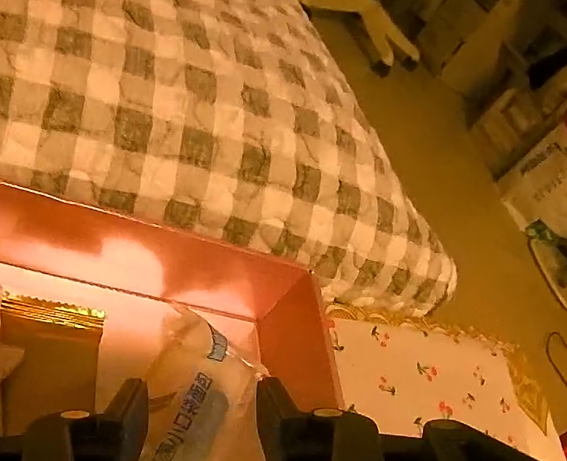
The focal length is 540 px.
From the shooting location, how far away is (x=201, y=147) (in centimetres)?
23.9

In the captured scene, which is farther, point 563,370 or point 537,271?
point 537,271

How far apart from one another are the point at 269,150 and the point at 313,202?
0.036 m

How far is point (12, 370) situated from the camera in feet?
0.511

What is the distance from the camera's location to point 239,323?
252mm

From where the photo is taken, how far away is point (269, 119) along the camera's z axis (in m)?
0.265

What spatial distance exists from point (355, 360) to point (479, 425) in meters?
0.108

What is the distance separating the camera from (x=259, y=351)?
0.249 m

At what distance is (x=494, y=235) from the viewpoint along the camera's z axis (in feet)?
4.748

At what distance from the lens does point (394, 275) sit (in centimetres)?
32.7

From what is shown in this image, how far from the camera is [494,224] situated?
4.914 feet

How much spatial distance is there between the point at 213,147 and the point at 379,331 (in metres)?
0.152

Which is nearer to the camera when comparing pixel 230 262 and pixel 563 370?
pixel 230 262

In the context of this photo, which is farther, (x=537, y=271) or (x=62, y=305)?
(x=537, y=271)

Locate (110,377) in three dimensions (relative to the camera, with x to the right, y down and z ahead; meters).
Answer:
(-0.067, 0.058, 0.196)

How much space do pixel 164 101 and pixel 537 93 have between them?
174.2cm

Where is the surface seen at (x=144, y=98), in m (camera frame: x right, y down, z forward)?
(-0.060, -0.058, 0.225)
